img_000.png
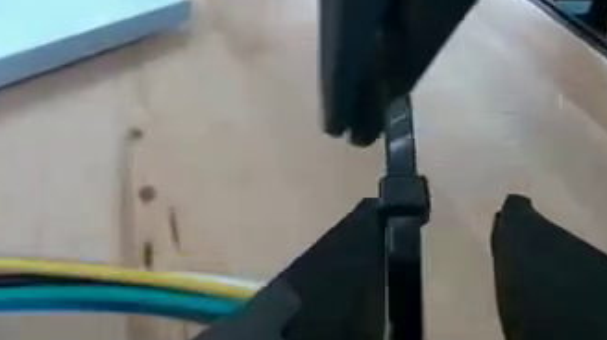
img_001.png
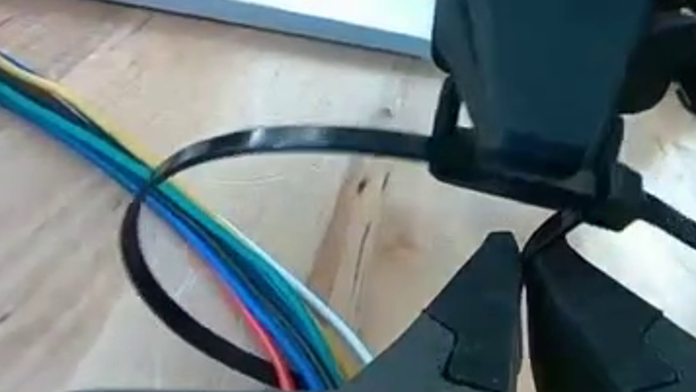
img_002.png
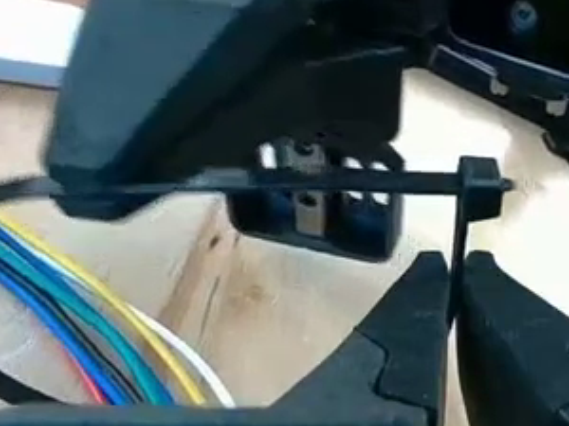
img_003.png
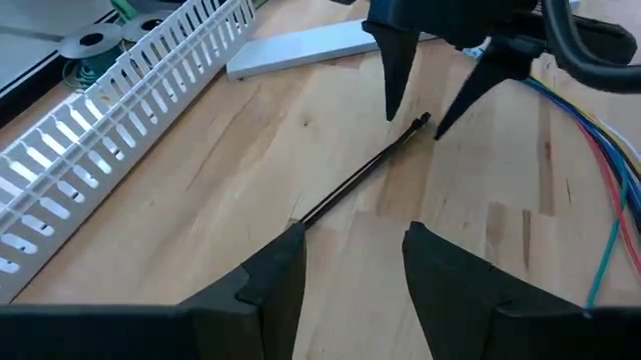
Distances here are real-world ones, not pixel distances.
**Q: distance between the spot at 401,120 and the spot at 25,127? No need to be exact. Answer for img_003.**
37 cm

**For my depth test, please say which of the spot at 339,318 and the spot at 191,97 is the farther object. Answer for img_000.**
The spot at 191,97

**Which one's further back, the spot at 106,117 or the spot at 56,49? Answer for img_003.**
The spot at 56,49

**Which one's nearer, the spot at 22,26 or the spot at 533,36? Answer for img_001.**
The spot at 533,36

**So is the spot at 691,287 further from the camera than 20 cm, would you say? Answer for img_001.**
Yep

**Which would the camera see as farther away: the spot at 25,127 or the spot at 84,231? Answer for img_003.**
The spot at 25,127

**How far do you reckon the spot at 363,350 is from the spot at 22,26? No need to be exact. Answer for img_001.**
13 cm

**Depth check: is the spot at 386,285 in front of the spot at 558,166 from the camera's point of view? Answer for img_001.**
Nope

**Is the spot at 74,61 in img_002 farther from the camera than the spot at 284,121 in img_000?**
Nope

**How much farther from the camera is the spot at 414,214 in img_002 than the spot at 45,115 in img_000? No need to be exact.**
9 cm

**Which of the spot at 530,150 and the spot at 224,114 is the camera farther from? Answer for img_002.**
The spot at 530,150

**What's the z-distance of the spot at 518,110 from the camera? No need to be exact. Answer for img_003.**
28 cm

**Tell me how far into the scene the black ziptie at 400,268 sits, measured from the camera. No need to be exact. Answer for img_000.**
9 cm

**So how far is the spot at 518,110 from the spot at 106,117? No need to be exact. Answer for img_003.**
33 cm

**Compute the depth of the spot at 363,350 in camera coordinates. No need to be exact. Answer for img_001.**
16 cm

